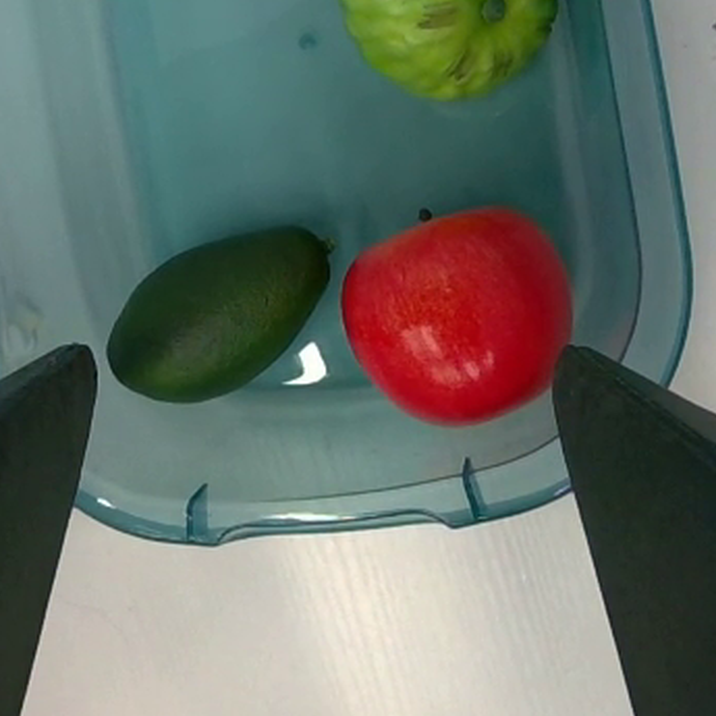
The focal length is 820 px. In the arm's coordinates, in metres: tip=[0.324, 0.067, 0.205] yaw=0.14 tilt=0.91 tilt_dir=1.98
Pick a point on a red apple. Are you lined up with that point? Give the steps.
Red apple: at (457, 304)
Spot straight below the gripper: (442, 317)
Offset right in the image ≈ 0.005 m
Offset up in the image ≈ 0.004 m
Image right, in the arm's axes = (cos(yaw), sin(yaw)) = (cos(0.14), sin(0.14)) = (0.990, 0.140)
Image up, in the arm's axes = (-sin(yaw), cos(yaw)) = (-0.140, 0.990)
Move = offset right · image right + offset up · image up = 0.005 · (0.990, 0.140) + 0.004 · (-0.140, 0.990) = (0.004, 0.005) m
New position = tip + move = (0.324, 0.067) + (0.004, 0.005) = (0.328, 0.072) m
Length of the move = √(0.004² + 0.005²) = 0.006 m
Lined up (within 0.02 m)? 0.006 < 0.02, so yes
